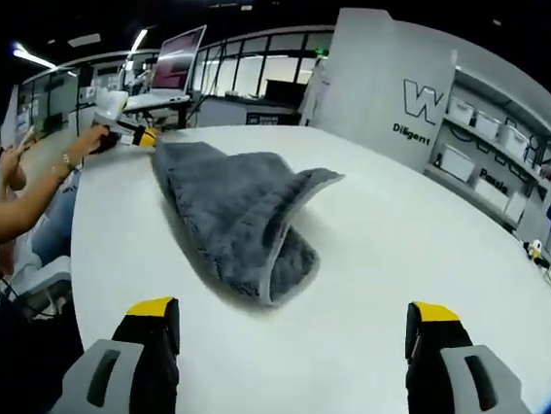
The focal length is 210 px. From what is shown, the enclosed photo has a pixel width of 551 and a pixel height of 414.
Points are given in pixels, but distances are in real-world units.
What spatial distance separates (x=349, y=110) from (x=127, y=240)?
2891 mm

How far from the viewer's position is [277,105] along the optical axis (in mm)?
2483

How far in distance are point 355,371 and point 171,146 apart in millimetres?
526

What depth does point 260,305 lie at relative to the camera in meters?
0.171

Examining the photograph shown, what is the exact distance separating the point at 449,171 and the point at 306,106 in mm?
1931

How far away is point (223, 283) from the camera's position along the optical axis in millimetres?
184

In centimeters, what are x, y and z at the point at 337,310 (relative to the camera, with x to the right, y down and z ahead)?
(6.0, 10.1, 17.6)

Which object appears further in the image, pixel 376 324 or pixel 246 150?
pixel 246 150

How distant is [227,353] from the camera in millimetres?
126

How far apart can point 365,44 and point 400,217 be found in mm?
2883

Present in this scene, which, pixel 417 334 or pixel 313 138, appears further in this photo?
pixel 313 138

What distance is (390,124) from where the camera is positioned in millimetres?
2207

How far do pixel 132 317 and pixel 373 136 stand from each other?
9.470 feet

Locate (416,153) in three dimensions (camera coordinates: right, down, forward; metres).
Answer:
(1.749, -0.689, 2.074)

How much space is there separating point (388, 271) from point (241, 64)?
5.682 m

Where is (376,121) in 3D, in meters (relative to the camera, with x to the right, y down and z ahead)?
(1.314, -1.133, 2.311)

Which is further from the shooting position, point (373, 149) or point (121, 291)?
point (373, 149)

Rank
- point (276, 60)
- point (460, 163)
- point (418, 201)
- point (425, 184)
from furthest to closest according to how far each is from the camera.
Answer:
point (276, 60) > point (460, 163) > point (425, 184) > point (418, 201)

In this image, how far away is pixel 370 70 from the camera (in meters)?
2.072

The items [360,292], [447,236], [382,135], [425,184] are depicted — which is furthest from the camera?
[382,135]

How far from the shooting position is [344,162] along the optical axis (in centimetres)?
63.0

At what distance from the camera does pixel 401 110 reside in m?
2.039

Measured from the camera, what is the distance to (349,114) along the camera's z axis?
8.153 feet
